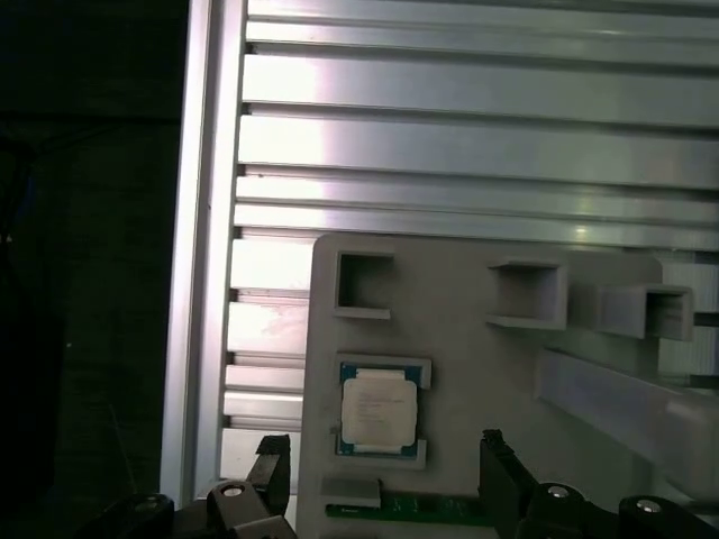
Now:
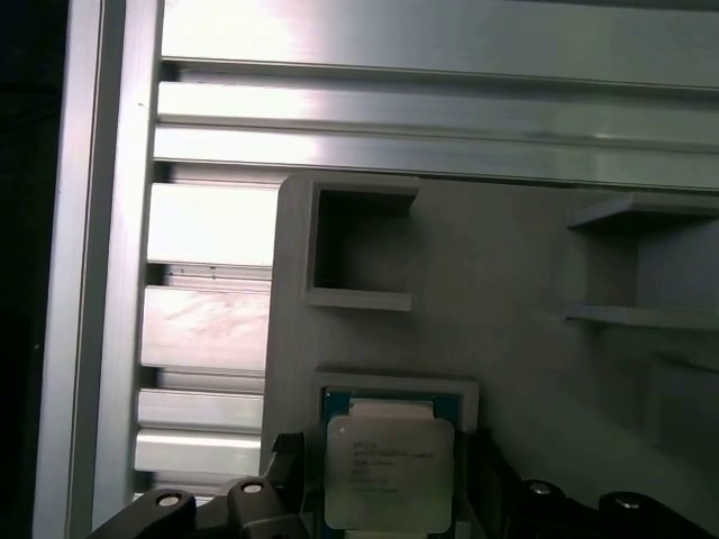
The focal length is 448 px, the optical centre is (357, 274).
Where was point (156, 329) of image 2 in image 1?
[236, 329]
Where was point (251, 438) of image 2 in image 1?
[295, 396]
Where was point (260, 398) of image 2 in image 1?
[302, 370]
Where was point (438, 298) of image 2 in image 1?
[409, 309]
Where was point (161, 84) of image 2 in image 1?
[237, 178]
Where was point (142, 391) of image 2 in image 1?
[228, 366]
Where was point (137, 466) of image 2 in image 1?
[225, 412]
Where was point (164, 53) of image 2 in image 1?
[239, 159]
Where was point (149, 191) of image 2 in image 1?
[231, 245]
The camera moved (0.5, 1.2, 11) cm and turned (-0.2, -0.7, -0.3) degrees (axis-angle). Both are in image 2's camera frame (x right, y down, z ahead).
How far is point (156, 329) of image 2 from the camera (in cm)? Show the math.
Same point in image 1: (236, 329)
Lens distortion: small
Without the rotation = (236, 329) rotated by (0.2, 0.7, 0.3) degrees = (242, 327)
Parallax in x = 242 − 156 = 86 px
Pixels from centre = 242 − 357 = -115 px
Depth = (focal length × move right − pixels from centre × move ahead) ÷ parallax = (448 × 0.5 − (-115) × 11) ÷ 86 = (224 − (-1265)) ÷ 86 = 1489 ÷ 86 = 17.3 cm
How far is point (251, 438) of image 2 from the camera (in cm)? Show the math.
Same point in image 1: (295, 396)
Lens distortion: small
Without the rotation = (295, 396) rotated by (0.2, 0.7, 0.3) degrees = (300, 394)
Parallax in x = 300 − 251 = 49 px
Pixels from centre = 300 − 357 = -57 px
Depth = (focal length × move right − pixels from centre × move ahead) ÷ parallax = (448 × 0.5 − (-57) × 11) ÷ 49 = (224 − (-627)) ÷ 49 = 851 ÷ 49 = 17.4 cm
